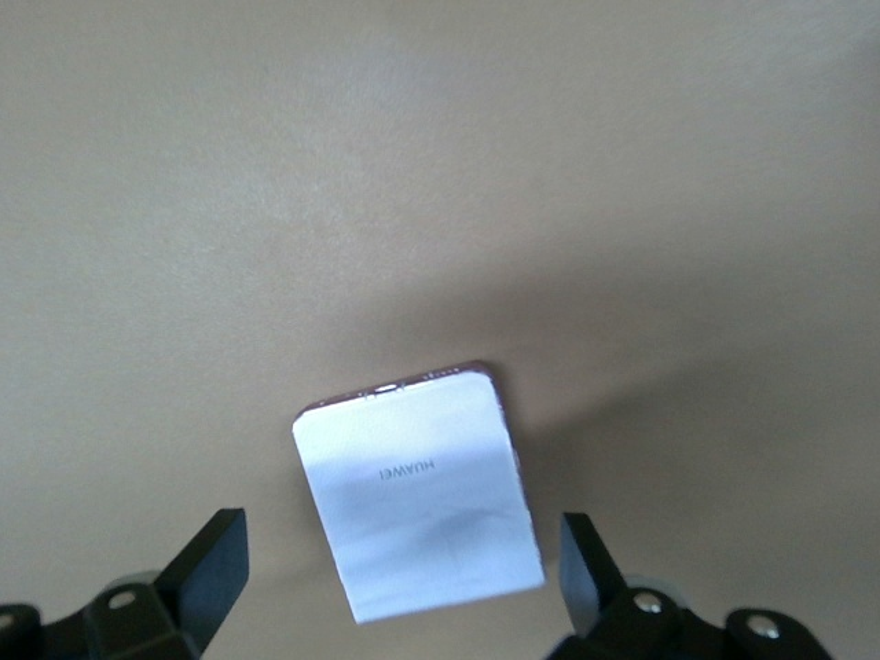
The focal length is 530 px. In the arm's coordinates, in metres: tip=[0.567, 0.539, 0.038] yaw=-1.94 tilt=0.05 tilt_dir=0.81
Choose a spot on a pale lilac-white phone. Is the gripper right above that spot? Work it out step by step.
Pale lilac-white phone: pixel (418, 494)
Going straight down, the gripper lands at: (415, 495)
Offset right in the picture ≈ 0.001 m
Offset up in the picture ≈ 0.000 m
Picture right, in the arm's axes = (cos(yaw), sin(yaw)) = (cos(-1.94), sin(-1.94)) = (-0.361, -0.933)
Picture up, in the arm's axes = (-sin(yaw), cos(yaw)) = (0.933, -0.361)
Move = offset right * picture right + offset up * picture up = 0.001 * (-0.361, -0.933) + 0.000 * (0.933, -0.361) = (0.000, -0.001) m
New position = tip + move = (0.567, 0.539) + (0.000, -0.001) = (0.567, 0.538) m
Distance to move = sqrt(0.000^2 + (-0.001)^2) = 0.001 m
Lined up (within 0.02 m)? 0.001 < 0.02, so yes
